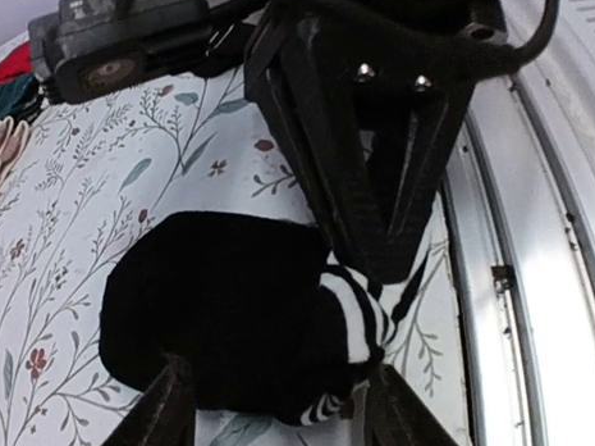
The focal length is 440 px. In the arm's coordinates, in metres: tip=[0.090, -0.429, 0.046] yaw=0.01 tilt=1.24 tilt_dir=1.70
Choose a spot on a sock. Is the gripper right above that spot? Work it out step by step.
Sock: at (229, 323)
Spot straight below the gripper: (306, 403)
Gap right in the image ≈ -0.031 m
Gap up in the image ≈ 0.034 m
Image right, in the arm's axes = (cos(yaw), sin(yaw)) = (cos(0.01), sin(0.01)) = (1.000, 0.010)
Image up, in the arm's axes = (-sin(yaw), cos(yaw)) = (-0.010, 1.000)
Move = gap right · image right + gap up · image up = -0.031 · (1.000, 0.010) + 0.034 · (-0.010, 1.000) = (-0.031, 0.034) m
Goal = tip + move = (0.090, -0.429) + (-0.031, 0.034) = (0.059, -0.395) m
Length of the move = √((-0.031)² + 0.034²) = 0.046 m
Lined up (within 0.02 m)? 0.046 ≥ 0.02, so no
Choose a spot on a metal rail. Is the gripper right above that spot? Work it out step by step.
Metal rail: at (563, 245)
Spot straight below the gripper: (306, 403)
Gap right in the image ≈ 0.089 m
Gap up in the image ≈ 0.039 m
Image right, in the arm's axes = (cos(yaw), sin(yaw)) = (cos(0.01), sin(0.01)) = (1.000, 0.010)
Image up, in the arm's axes = (-sin(yaw), cos(yaw)) = (-0.010, 1.000)
Move = gap right · image right + gap up · image up = 0.089 · (1.000, 0.010) + 0.039 · (-0.010, 1.000) = (0.089, 0.040) m
Goal = tip + move = (0.090, -0.429) + (0.089, 0.040) = (0.179, -0.389) m
Length of the move = √(0.089² + 0.040²) = 0.098 m
Lined up (within 0.02 m)? 0.098 ≥ 0.02, so no
